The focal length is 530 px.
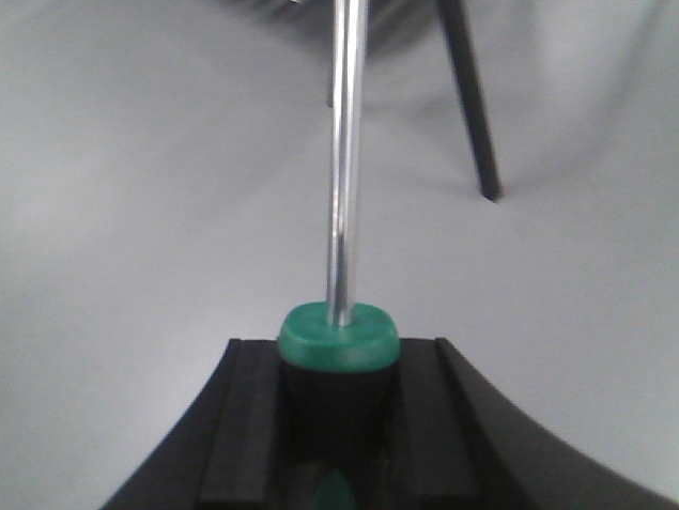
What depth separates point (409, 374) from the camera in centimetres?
8.8

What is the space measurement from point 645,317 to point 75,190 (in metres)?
1.487

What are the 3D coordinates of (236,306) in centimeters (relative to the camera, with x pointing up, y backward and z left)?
(-12.4, -128.6, 24.8)

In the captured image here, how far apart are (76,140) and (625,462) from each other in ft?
5.384

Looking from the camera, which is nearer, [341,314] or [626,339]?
[341,314]

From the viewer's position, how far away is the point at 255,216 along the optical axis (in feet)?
4.604

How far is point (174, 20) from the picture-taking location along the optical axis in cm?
184.6

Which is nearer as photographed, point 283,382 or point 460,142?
point 283,382

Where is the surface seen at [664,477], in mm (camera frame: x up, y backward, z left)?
(-409, -1000, -598)

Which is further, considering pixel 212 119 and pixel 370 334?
pixel 212 119

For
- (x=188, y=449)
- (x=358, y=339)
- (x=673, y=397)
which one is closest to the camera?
(x=188, y=449)

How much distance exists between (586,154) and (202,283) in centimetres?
102.0

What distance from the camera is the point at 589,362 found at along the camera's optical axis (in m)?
1.111

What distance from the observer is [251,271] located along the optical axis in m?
1.326

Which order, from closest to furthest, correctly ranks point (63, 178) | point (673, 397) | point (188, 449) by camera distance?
point (188, 449) → point (673, 397) → point (63, 178)

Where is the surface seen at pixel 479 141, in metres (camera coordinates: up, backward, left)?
(0.247, -1.155, -0.305)

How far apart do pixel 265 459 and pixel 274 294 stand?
1.229 metres

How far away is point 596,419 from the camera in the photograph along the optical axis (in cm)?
106.1

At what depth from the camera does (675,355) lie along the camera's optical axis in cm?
110.0

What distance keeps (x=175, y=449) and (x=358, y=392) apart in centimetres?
3.2

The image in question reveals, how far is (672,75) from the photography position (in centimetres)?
144.2

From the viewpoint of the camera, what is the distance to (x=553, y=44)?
1544mm

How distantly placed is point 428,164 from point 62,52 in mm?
1363
